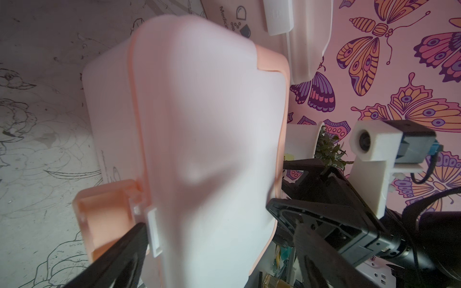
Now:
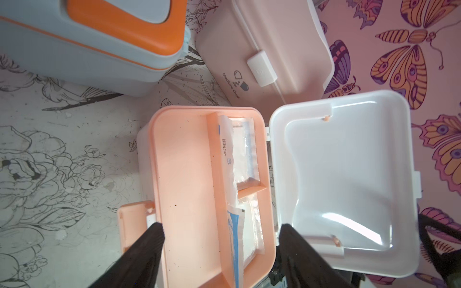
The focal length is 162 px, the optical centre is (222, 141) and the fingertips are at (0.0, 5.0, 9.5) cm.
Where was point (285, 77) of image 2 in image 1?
[301, 29]
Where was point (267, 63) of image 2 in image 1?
[289, 3]
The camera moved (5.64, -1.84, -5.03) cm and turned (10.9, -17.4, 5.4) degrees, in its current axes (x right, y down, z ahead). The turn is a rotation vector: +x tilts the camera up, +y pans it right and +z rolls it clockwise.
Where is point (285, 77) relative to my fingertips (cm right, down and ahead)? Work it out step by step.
Same point in image 1: (301, 29)
Lens distortion: small
Without the rotation = (301, 29) rotated by (-10.9, 17.4, -5.4) degrees = (348, 43)
Disparity in x = 348 - 285 = 63 px
Pixels from centre = 348 - 222 = 126 px
Depth = (focal length × move right - pixels from centre × move ahead) / disparity = (162 × 5.64 - 126 × (-5.03)) / 63 = (913.68 - (-633.78)) / 63 = 1547.46 / 63 = 24.6 cm
Right of the camera ≈ 9.5 cm
Down from the camera ≈ -9.2 cm
From the fingertips = (right, down, depth) - fingertips = (9.5, -9.2, 24.6) - (0.0, 5.0, 9.5) = (9.5, -14.2, 15.1) cm
Between the fingers? no
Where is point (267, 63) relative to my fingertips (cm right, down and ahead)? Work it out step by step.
Same point in image 1: (289, 3)
Lens distortion: small
Without the rotation = (289, 3) rotated by (-10.9, 17.4, -5.4) degrees = (328, 24)
Disparity in x = 328 - 267 = 61 px
Pixels from centre = 328 - 222 = 106 px
Depth = (focal length × move right - pixels from centre × move ahead) / disparity = (162 × 5.64 - 106 × (-5.03)) / 61 = (913.68 - (-533.18)) / 61 = 1446.86 / 61 = 23.7 cm
Right of the camera ≈ 6.6 cm
Down from the camera ≈ -10.7 cm
From the fingertips = (right, down, depth) - fingertips = (6.6, -10.7, 23.7) - (0.0, 5.0, 9.5) = (6.6, -15.7, 14.2) cm
Between the fingers? no
